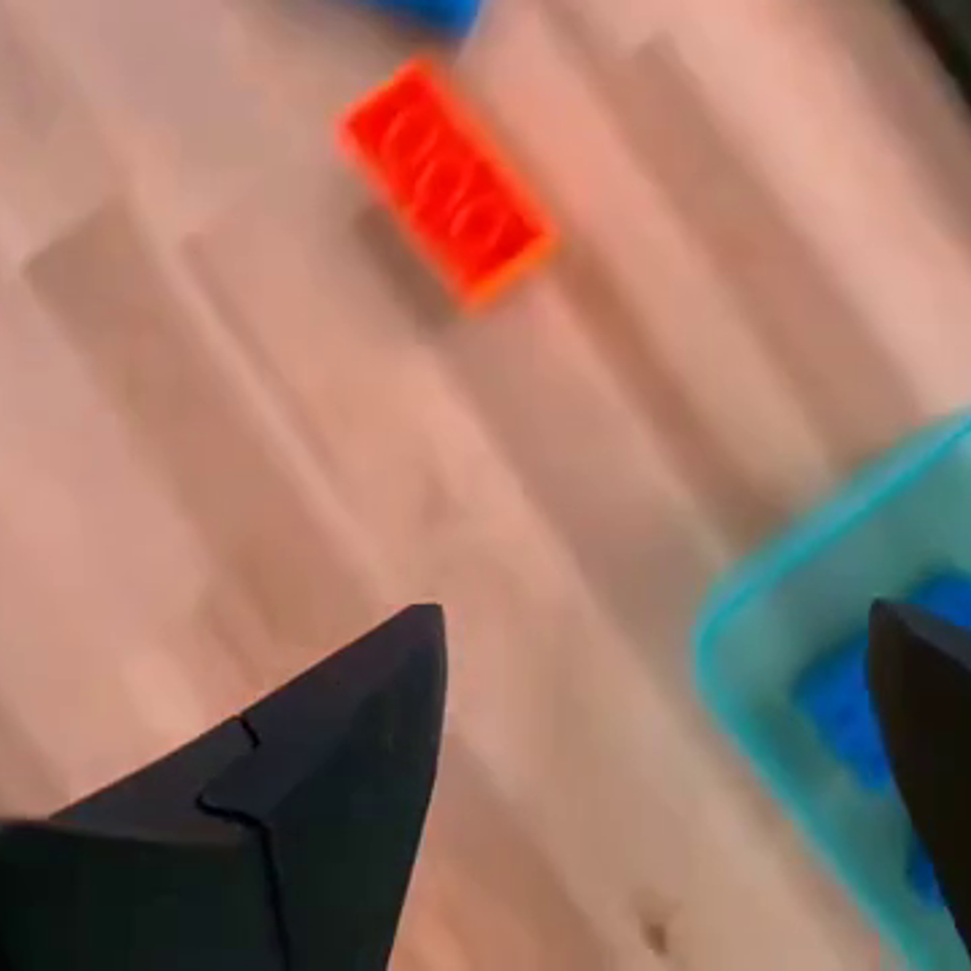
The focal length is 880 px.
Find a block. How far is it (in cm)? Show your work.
Location: (454, 192)
Endpoints: (376, 92), (516, 276)
Span in pixels = sqrt((516 - 376)^2 + (276 - 92)^2) = 231 px
True span ≈ 6.8 cm
Distance = focal length * true span / span in pixels = 880 * 6.8 / 231 = 25.9 cm
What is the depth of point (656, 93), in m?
0.281
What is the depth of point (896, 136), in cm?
28.5
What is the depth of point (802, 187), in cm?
28.4
